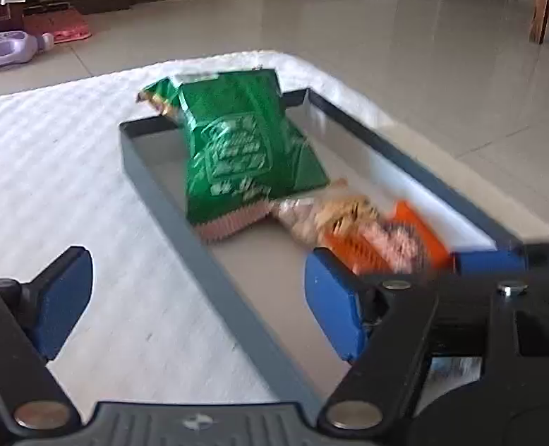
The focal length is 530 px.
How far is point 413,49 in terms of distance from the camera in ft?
6.730

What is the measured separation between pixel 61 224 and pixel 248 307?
0.162m

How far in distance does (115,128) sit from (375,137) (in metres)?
0.219

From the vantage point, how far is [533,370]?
2.83 inches

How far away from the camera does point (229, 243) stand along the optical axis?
0.331 meters

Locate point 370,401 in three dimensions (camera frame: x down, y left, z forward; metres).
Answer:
(0.025, -0.014, 0.070)

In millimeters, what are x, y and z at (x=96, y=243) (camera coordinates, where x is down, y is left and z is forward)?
(15, 111, 321)

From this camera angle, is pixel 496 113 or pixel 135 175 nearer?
pixel 135 175

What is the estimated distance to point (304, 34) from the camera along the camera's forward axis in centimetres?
208.1

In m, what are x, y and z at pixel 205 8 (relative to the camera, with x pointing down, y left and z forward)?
(-0.976, 0.303, 2.253)

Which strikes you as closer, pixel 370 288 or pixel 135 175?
pixel 370 288

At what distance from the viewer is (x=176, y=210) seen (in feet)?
0.949

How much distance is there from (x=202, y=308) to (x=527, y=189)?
49.26 inches

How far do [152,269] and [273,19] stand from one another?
209.4cm

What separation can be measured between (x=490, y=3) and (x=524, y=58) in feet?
3.432

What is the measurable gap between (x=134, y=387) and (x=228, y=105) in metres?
0.180

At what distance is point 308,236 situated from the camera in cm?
31.2

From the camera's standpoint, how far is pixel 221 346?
0.891ft

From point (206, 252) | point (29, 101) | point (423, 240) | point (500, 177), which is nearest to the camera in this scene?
point (423, 240)

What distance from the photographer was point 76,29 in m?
1.764

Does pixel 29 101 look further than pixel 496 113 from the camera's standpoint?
No

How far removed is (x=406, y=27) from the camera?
7.548 ft

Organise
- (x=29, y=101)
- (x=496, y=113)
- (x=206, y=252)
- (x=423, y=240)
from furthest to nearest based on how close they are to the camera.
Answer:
1. (x=496, y=113)
2. (x=29, y=101)
3. (x=206, y=252)
4. (x=423, y=240)
